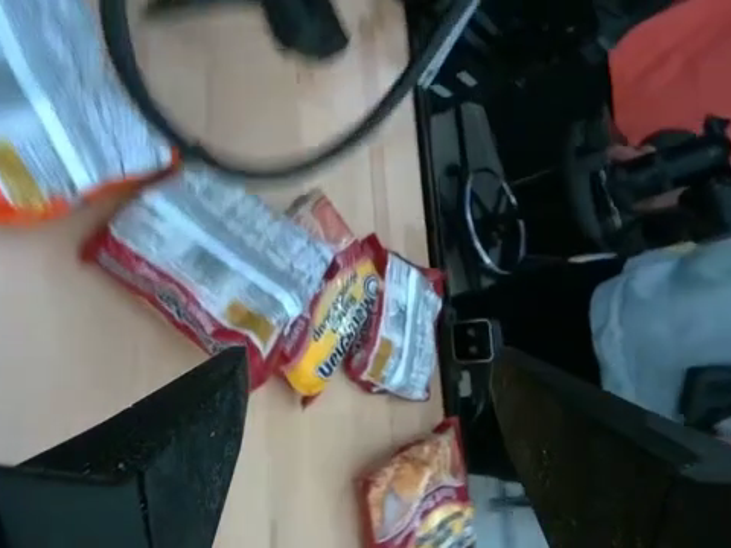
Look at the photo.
<question>To get to the red-silver Maruchan packet at column 215, row 258 in this view, which way must the orange-yellow Maruchan packet at column 2, row 61 slide, left or right?</question>
<answer>right</answer>
<question>is the orange-yellow Maruchan packet at column 2, row 61 down or up from the red-silver Maruchan packet at column 215, row 258 in the frame</question>
<answer>up</answer>
